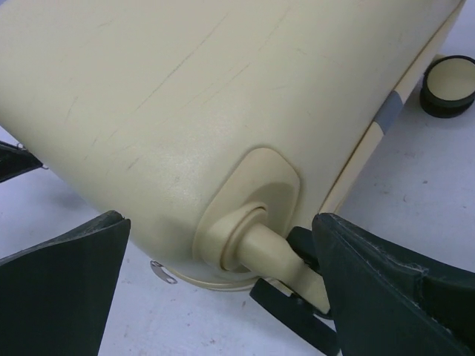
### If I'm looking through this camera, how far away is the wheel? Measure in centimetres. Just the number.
34.4

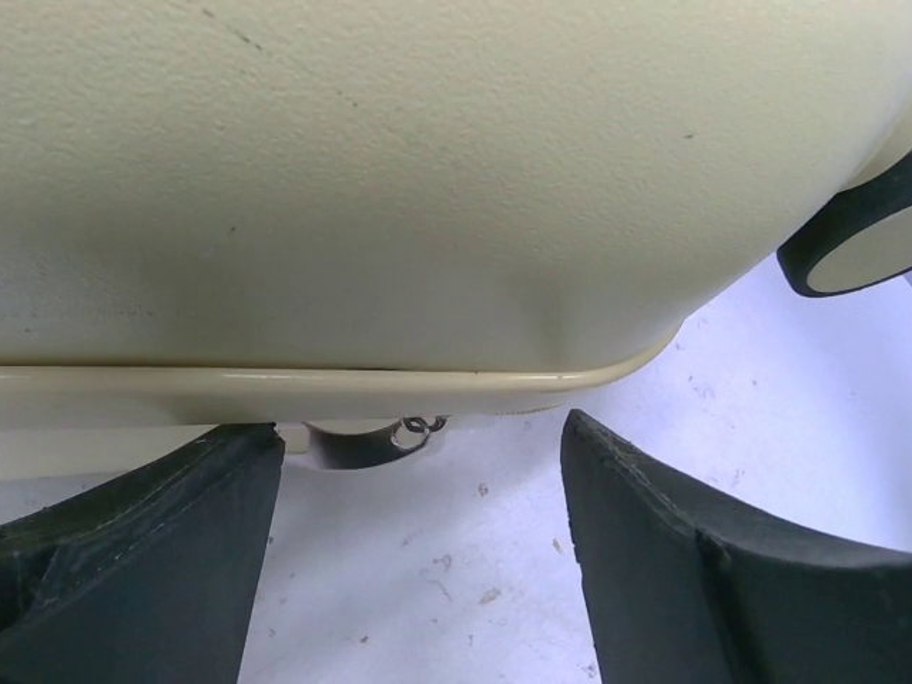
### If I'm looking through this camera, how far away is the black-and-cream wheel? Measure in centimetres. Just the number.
14.7

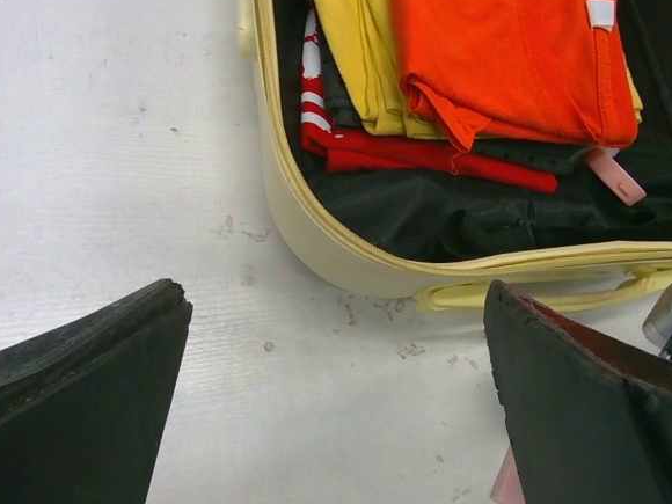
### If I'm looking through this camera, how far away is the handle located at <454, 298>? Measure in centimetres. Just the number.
28.8

